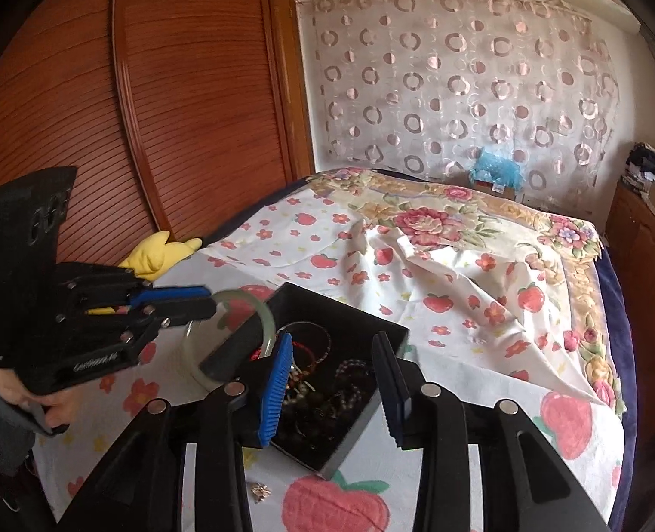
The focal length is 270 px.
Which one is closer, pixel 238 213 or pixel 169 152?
pixel 169 152

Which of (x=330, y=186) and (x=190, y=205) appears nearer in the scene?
(x=190, y=205)

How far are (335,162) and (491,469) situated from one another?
7.646 feet

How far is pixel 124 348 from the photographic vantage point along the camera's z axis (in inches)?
3.97

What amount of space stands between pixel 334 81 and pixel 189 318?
216.0 centimetres

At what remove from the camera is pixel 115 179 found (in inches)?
23.94

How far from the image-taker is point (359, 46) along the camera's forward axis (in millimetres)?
1434

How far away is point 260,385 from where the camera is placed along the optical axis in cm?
7.7

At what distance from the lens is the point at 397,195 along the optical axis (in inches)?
45.27

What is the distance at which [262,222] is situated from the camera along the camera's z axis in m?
0.907

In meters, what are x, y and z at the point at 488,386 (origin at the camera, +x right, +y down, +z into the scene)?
(0.148, 0.110, 0.191)

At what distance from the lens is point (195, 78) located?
27.00 inches

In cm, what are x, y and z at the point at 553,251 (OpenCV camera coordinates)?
(85.2, -6.3, 72.7)

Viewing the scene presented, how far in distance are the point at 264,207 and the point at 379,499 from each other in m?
0.981

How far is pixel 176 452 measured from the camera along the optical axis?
0.051m

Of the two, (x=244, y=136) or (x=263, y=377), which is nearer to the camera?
(x=263, y=377)

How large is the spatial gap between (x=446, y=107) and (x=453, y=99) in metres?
0.075
